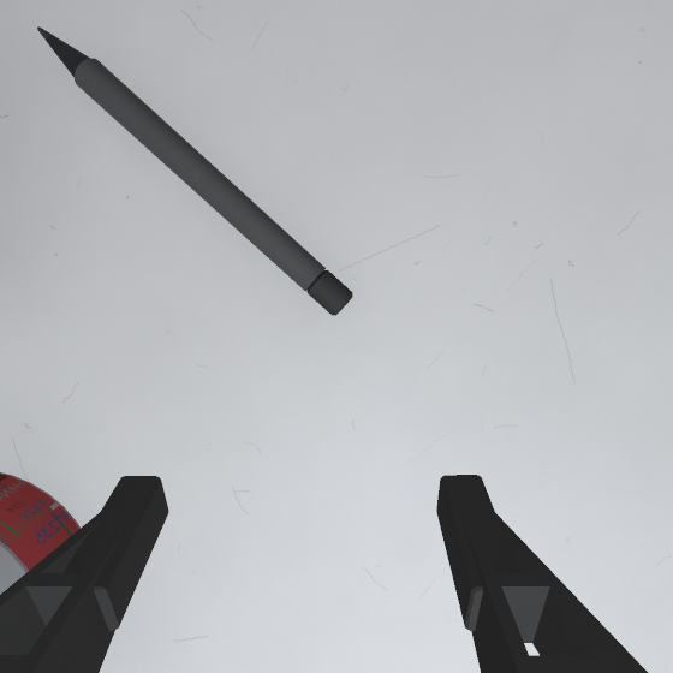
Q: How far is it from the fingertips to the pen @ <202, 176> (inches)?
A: Approximately 4.0 in.
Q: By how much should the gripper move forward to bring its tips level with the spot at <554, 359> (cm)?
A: Approximately 5.7 cm.
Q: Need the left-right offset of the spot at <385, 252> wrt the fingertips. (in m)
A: 0.024 m to the right.
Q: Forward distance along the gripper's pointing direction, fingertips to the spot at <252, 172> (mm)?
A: Approximately 80 mm.
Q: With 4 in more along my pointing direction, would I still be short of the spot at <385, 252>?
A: No.
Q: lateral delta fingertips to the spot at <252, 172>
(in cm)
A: 2.0 cm to the left.
